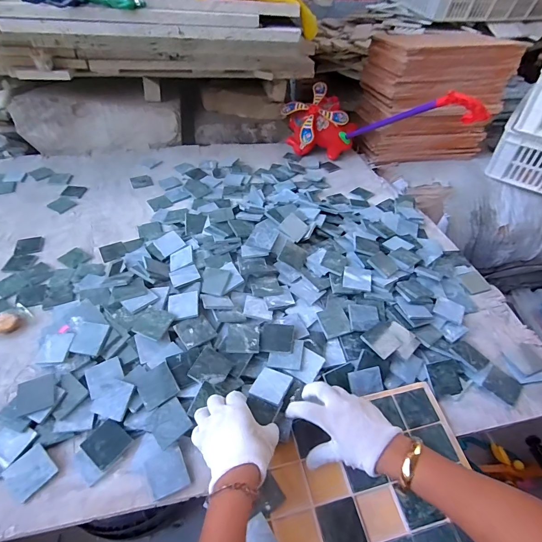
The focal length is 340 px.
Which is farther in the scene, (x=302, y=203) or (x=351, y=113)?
(x=351, y=113)

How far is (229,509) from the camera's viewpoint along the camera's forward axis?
12.14 inches

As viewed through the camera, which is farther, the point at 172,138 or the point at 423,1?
the point at 423,1

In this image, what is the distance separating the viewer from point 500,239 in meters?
1.067

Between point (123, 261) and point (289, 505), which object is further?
point (123, 261)

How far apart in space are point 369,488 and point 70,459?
0.398 m

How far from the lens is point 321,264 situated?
2.080ft

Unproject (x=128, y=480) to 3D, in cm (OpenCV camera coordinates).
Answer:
(-18.6, 27.4, 42.9)

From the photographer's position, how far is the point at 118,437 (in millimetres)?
457

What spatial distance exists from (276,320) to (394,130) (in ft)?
2.715

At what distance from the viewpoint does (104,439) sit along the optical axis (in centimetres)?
45.4

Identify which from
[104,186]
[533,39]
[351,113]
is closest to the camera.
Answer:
[104,186]

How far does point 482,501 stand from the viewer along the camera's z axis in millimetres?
327

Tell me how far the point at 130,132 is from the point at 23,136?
0.299 m

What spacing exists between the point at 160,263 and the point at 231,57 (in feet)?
2.114

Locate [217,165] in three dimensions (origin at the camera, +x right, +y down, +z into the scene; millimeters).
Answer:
(-158, -308, 1020)

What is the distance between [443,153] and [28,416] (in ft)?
4.218

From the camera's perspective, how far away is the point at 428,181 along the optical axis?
3.457 ft

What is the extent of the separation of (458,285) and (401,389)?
28.6 cm

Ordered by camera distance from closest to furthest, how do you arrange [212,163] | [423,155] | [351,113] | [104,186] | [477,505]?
[477,505] → [104,186] → [212,163] → [423,155] → [351,113]

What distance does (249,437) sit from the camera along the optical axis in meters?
0.371

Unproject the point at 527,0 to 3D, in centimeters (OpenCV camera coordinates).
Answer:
(98.6, -103.4, 137.4)

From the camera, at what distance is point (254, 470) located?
1.128 feet
